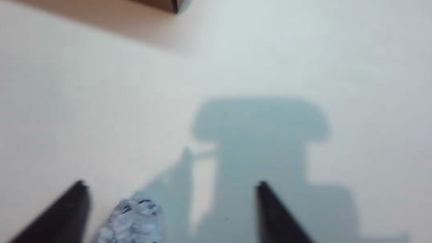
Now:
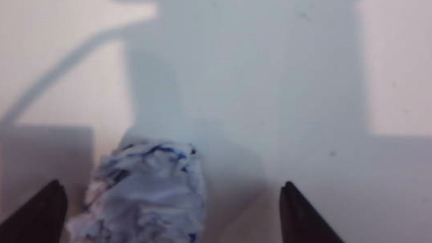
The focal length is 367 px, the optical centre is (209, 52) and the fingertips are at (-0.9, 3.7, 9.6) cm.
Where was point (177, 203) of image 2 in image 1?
[149, 226]
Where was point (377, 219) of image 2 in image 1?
out of view
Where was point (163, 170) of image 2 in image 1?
[145, 210]
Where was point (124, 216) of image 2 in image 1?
[125, 230]
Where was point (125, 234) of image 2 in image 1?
[124, 240]
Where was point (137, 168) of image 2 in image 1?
[135, 207]
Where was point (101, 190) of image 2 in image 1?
[117, 217]
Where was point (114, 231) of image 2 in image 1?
[119, 239]
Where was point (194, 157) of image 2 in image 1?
[159, 208]
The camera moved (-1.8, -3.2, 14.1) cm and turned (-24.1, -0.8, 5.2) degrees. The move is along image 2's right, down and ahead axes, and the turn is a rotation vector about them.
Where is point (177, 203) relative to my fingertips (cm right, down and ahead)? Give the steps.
Match in image 1: (149, 226)
Lens distortion: small
With the camera's turn undone = (149, 226) rotated by (24.1, 0.8, -5.2) degrees = (168, 64)
Disparity in y = 64 - 203 = -139 px
Pixels from centre = 64 - 52 = 12 px
Depth = (focal length * move down - pixels from centre * move ahead) / disparity = (367 * (-3.2) - 12 * 14.1) / (-139) = (-1174.4 - 169.2) / (-139) = -1343.6 / (-139) = 9.7 cm
Right of the camera = (x - centre x) * depth / focal length = (177 - 209) * 9.7 / 367 = -0.8 cm
Down from the camera = (y - centre y) * depth / focal length = (203 - 52) * 9.7 / 367 = 4.0 cm
Offset = (right, down, depth) - fingertips = (-0.8, 4.0, 9.7) - (-0.9, 3.7, 9.6) = (0.1, 0.3, 0.1) cm
Between the fingers? yes
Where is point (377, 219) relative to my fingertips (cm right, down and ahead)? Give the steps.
Match in image 1: out of view, so can't triangulate
Estimated depth ~ 11.3 cm
Right of the camera = (x - centre x) * depth / focal length = (377 - 209) * 11.3 / 367 = 5.2 cm
Down from the camera = (y - centre y) * depth / focal length = (219 - 52) * 11.3 / 367 = 5.1 cm
Offset = (right, down, depth) - fingertips = (5.2, 5.1, 11.3) - (-0.9, 3.7, 9.6) = (6.1, 1.4, 1.7) cm
Between the fingers? no
